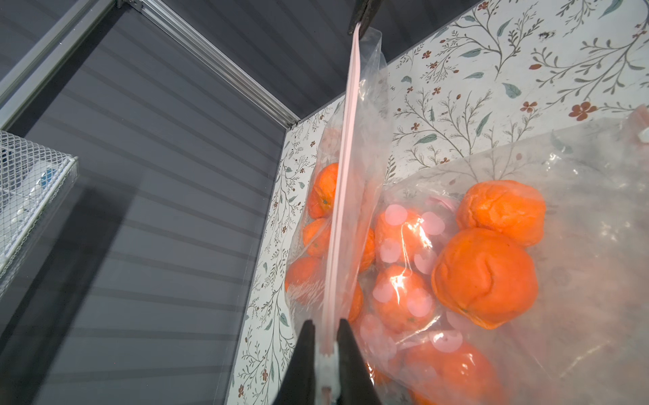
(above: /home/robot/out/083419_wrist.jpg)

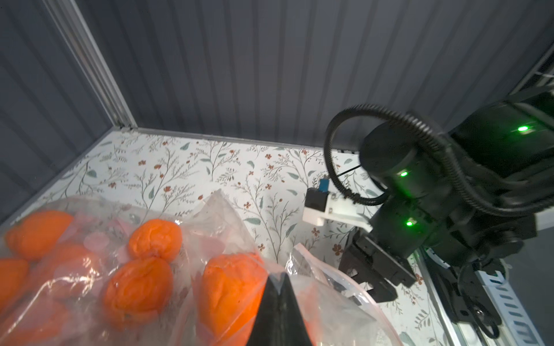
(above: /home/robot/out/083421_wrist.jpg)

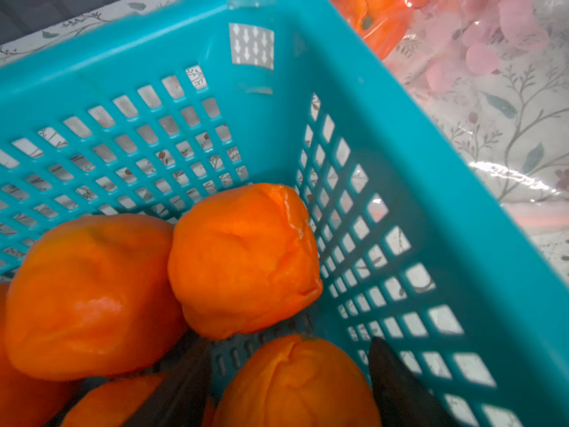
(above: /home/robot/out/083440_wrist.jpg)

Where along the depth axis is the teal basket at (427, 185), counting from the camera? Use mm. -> 55mm.
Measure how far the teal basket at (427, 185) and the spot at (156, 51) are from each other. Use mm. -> 102mm.
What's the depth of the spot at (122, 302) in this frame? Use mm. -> 91mm.
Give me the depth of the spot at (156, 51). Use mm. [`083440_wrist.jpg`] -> 90mm.
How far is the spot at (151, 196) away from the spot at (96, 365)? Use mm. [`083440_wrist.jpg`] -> 80mm.
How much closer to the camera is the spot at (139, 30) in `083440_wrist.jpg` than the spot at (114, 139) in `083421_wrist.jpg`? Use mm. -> 410mm.
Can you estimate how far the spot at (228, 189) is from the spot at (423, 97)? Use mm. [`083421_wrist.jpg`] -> 515mm.
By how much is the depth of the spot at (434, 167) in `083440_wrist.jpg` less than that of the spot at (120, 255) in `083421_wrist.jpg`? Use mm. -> 219mm.
